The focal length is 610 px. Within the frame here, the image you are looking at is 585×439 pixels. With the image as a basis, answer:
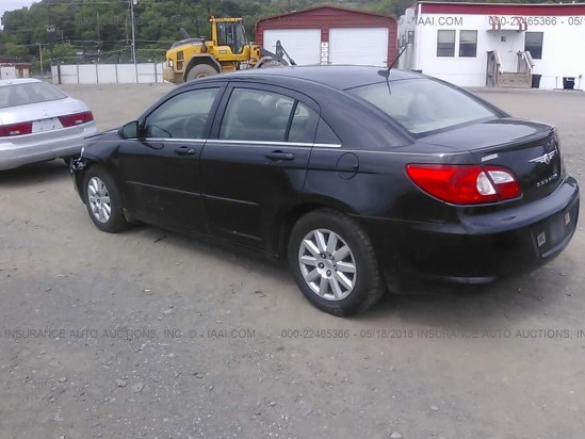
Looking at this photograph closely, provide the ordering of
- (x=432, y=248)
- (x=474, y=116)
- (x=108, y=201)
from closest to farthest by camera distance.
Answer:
(x=432, y=248) < (x=474, y=116) < (x=108, y=201)

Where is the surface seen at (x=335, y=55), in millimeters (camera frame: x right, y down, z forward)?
(2508, -9630, 35915)

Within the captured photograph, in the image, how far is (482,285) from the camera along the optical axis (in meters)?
3.58

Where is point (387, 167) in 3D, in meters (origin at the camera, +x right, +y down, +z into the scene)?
(0.56, -0.31, 3.65)

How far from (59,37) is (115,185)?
252ft

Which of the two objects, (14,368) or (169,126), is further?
(169,126)

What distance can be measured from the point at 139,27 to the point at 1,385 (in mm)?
81321

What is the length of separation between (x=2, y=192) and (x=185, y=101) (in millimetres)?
4336

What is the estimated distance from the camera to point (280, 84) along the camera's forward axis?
4411 millimetres

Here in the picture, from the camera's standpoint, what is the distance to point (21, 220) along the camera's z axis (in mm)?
6771

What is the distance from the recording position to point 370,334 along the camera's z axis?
392cm

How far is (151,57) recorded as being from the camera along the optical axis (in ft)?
206

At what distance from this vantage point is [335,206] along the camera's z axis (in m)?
3.90

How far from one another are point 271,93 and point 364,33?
107 ft

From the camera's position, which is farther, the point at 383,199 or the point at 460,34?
the point at 460,34

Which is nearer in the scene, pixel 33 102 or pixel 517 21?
pixel 33 102

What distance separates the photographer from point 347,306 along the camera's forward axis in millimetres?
4001

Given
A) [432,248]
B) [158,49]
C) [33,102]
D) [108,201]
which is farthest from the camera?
[158,49]

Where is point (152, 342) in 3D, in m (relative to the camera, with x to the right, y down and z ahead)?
(-0.89, 0.78, 3.88)

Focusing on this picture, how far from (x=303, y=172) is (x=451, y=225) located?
1048 mm

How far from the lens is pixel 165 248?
5.56m

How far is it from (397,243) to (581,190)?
443 cm

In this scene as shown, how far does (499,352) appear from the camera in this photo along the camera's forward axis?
3.67 m
